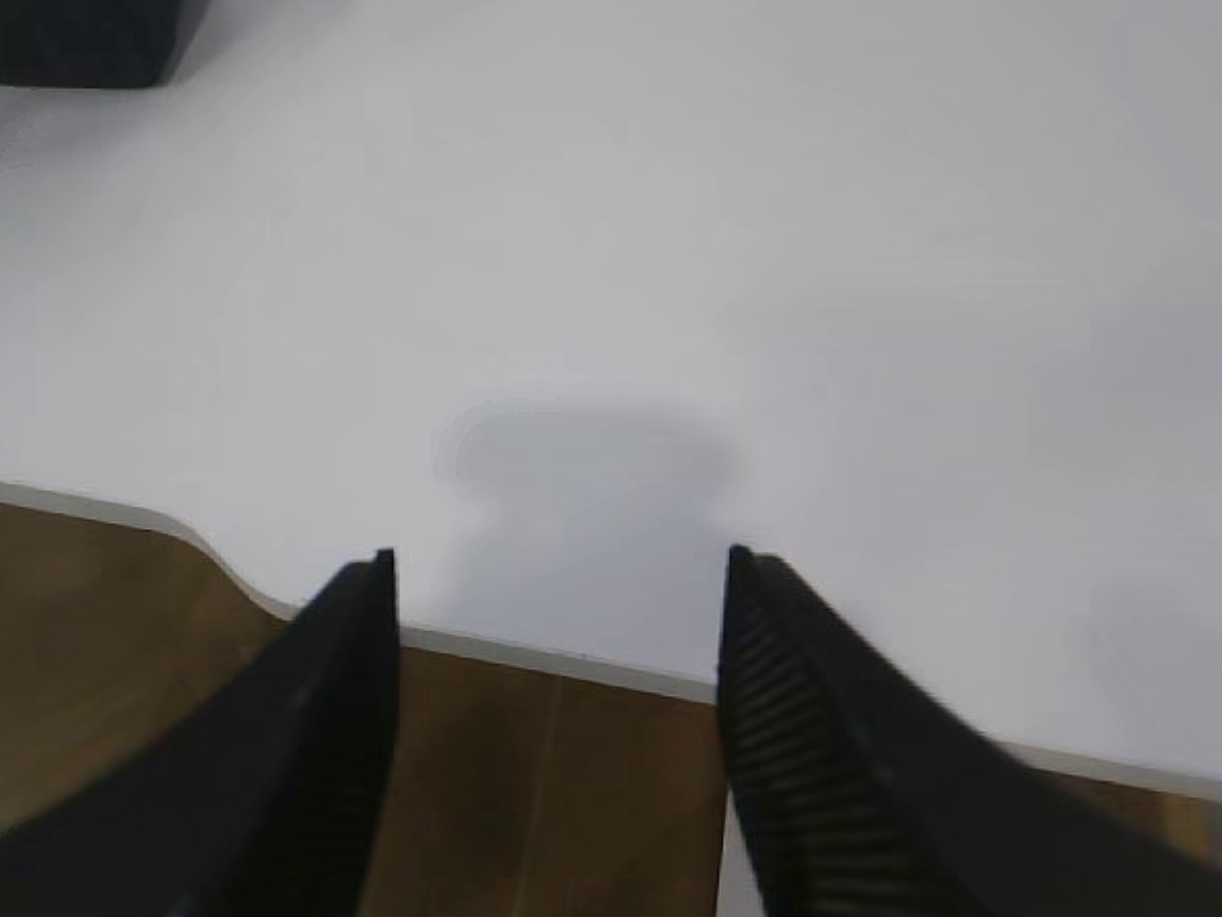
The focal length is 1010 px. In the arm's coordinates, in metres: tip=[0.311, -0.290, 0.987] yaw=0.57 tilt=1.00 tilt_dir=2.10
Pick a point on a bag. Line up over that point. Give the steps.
Bag: at (46, 19)
Where the gripper would land: (503, 880)
Offset right in the image ≈ -0.206 m
Offset up in the image ≈ 0.351 m
Image right, in the arm's axes = (cos(yaw), sin(yaw)) = (cos(0.57), sin(0.57)) = (0.842, 0.540)
Image up, in the arm's axes = (-sin(yaw), cos(yaw)) = (-0.540, 0.842)
Move = offset right * image right + offset up * image up = -0.206 * (0.842, 0.540) + 0.351 * (-0.540, 0.842) = (-0.363, 0.184) m
Goal = tip + move = (0.311, -0.290) + (-0.363, 0.184) = (-0.052, -0.106) m
Length of the move = sqrt((-0.363)^2 + 0.184^2) = 0.407 m
Lined up before the move (within 0.02 m)? 0.407 >= 0.02, so no
